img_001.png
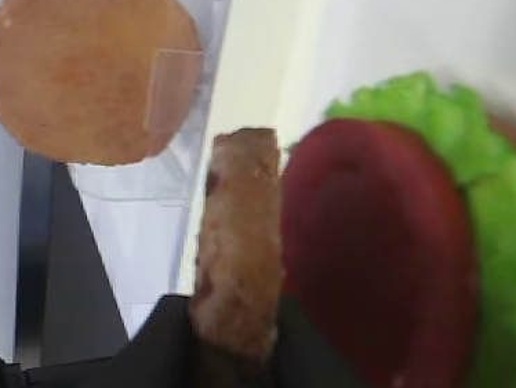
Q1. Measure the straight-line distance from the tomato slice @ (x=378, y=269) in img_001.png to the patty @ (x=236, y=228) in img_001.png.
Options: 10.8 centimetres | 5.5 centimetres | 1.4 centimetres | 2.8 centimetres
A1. 5.5 centimetres

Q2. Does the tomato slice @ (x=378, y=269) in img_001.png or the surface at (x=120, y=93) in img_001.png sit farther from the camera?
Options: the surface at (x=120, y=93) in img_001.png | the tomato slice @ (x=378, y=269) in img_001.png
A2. the surface at (x=120, y=93) in img_001.png

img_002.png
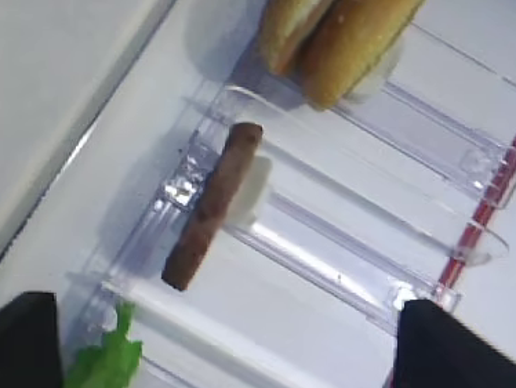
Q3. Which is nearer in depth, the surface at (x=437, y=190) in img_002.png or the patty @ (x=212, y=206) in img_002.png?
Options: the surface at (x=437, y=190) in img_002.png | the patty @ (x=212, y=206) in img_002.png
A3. the patty @ (x=212, y=206) in img_002.png

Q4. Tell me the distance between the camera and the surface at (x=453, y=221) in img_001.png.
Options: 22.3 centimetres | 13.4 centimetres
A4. 13.4 centimetres

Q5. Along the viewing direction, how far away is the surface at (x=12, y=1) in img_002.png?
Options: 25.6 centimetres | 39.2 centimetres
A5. 39.2 centimetres

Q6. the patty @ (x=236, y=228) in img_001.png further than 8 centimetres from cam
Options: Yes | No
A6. Yes

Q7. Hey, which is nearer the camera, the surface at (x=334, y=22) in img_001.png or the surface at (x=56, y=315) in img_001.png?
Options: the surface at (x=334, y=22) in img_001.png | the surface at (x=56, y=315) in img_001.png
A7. the surface at (x=334, y=22) in img_001.png

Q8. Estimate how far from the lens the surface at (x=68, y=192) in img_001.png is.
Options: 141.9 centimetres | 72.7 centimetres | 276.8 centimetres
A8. 72.7 centimetres

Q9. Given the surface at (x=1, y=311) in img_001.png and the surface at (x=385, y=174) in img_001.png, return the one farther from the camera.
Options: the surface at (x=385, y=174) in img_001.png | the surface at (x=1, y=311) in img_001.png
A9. the surface at (x=1, y=311) in img_001.png

